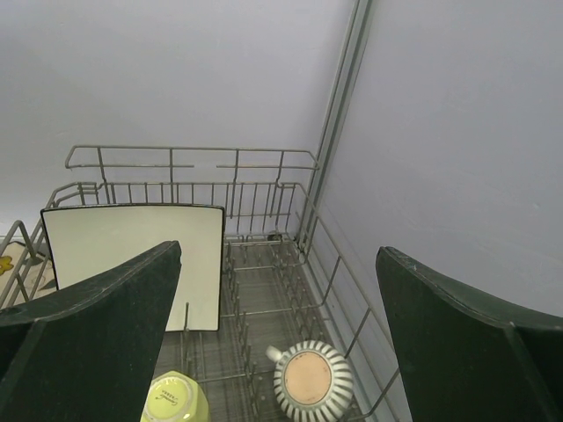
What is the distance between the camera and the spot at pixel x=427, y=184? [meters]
Around 0.48 m.
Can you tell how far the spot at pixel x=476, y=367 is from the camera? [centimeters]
Around 7 cm.
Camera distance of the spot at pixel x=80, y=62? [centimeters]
Around 56 cm.
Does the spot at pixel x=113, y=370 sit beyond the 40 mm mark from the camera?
Yes.
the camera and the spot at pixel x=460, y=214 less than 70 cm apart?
Yes.
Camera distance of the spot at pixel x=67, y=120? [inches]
Around 24 in.
